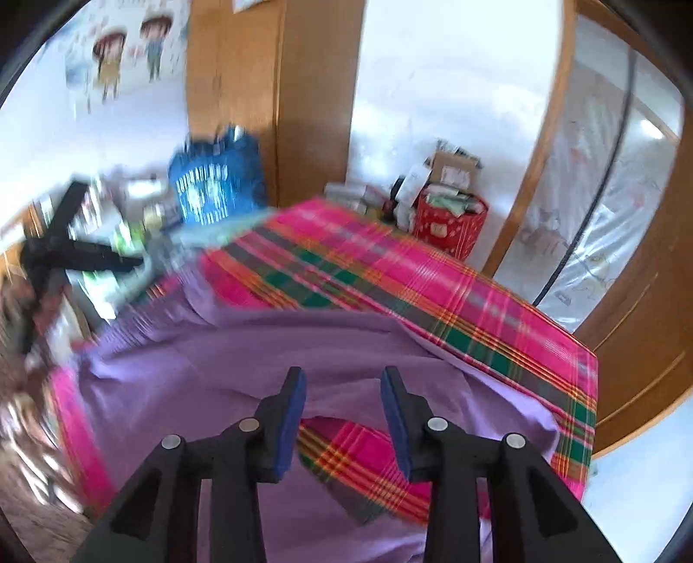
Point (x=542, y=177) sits 99.1 cm from the camera.
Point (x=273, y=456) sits 6.8 cm from the camera.
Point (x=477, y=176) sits 103.0 cm from the camera.
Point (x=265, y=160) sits 94.5 cm from the camera.
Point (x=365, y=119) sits 117.4 cm from the camera.
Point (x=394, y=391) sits 9.8 cm from the camera.
